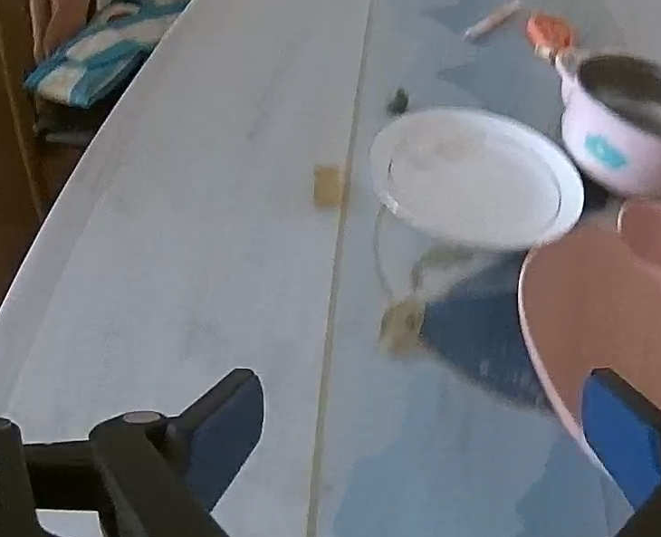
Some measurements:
**Question:** How much distance separates the camera from the point at [306, 100]?
**Answer:** 54.7 cm

**Question:** Give the depth of the point at [483, 69] relative to the camera.
**Answer:** 61.3 cm

**Question:** In this photo, does the point at [570, 530] lie less than 70 cm from the point the shot was taken from? Return a boolean.
**Answer:** true

